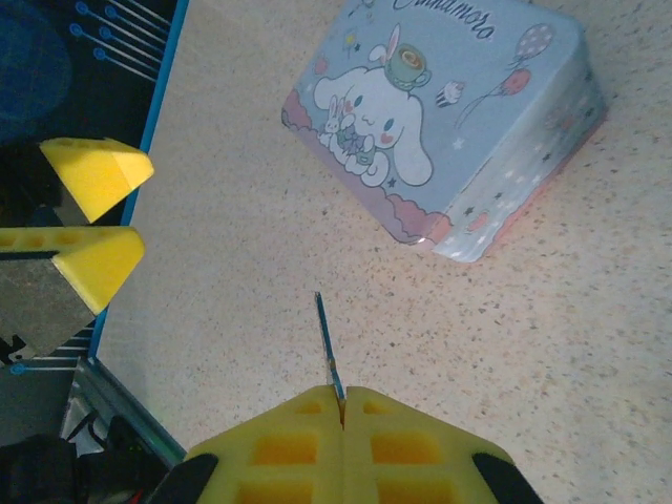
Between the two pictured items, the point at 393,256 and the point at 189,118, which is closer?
the point at 393,256

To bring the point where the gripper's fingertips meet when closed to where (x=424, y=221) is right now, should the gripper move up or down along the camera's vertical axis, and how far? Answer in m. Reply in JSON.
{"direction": "up", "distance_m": 0.053}

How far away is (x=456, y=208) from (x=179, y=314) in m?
0.415

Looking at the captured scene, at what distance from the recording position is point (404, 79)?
237mm

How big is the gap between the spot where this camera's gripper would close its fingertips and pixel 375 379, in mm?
218

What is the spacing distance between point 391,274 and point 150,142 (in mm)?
599

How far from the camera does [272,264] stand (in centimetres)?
40.8

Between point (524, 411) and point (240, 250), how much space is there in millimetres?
319

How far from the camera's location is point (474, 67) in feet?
0.682

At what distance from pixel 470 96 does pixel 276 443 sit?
0.629 feet

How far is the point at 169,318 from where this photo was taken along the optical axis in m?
0.530

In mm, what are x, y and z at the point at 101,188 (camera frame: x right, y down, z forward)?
(-157, -45, 271)

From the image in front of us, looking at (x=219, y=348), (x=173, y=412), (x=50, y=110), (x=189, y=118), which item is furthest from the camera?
(x=50, y=110)

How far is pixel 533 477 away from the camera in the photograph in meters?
0.221

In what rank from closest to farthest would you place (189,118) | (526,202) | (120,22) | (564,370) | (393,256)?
(564,370)
(526,202)
(393,256)
(189,118)
(120,22)

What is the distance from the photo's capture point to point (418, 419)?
7.4cm

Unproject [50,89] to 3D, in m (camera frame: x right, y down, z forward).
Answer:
(-0.458, -0.266, 0.650)

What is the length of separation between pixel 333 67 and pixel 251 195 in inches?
8.11

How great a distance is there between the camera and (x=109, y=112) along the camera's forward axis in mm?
714

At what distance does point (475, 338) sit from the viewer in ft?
0.847

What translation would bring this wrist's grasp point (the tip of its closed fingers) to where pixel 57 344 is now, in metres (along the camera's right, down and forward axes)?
(-0.131, 0.006, 0.094)

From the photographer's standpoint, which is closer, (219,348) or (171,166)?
(219,348)

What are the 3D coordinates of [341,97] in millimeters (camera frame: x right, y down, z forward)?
(3, -106, 272)

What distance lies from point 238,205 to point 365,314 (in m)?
0.228

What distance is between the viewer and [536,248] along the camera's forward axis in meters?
0.244

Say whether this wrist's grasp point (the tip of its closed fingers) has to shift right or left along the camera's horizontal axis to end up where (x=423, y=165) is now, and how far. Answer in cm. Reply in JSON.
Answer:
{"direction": "right", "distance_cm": 4.4}

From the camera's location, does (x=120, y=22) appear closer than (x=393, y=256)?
No
